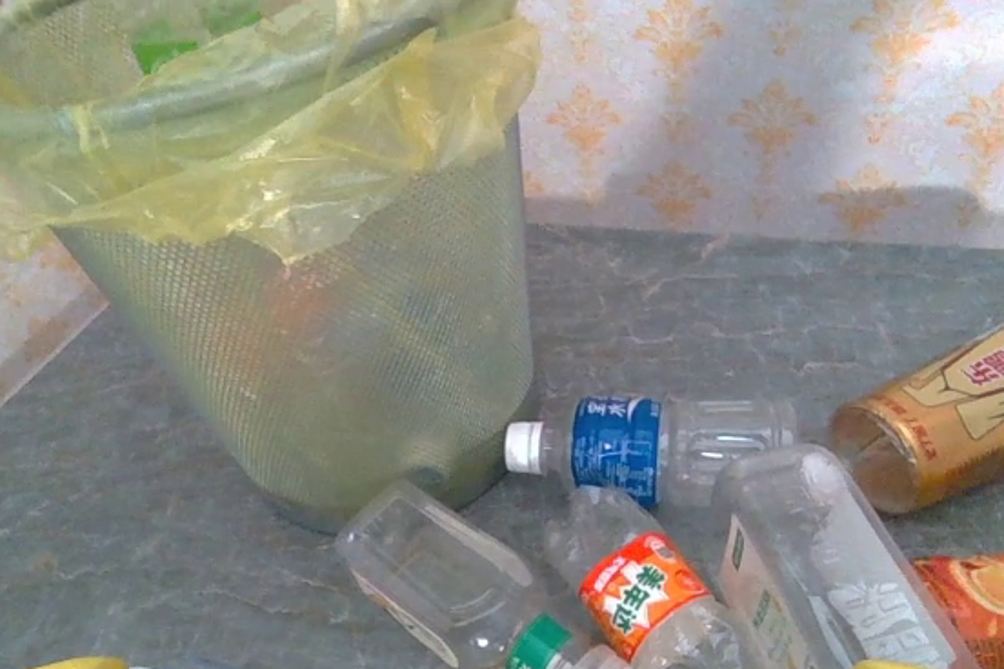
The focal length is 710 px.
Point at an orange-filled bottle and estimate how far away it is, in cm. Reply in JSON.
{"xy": [997, 617], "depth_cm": 28.7}
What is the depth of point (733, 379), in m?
0.482
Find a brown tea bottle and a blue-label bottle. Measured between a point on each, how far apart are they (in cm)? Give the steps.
Brown tea bottle: at (961, 408), depth ≈ 35.6 cm
Blue-label bottle: at (652, 440), depth ≈ 38.2 cm
Offset across the image ≈ 15.2 cm
Depth offset = 38.2 - 35.6 = 2.6 cm
Total distance = √(offset across the image² + depth offset²) = √(15.2² + 2.6²) = 15.4 cm
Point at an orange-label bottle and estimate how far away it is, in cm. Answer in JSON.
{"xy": [648, 602], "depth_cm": 32.0}
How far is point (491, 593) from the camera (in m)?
0.343
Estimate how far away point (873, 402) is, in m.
0.371
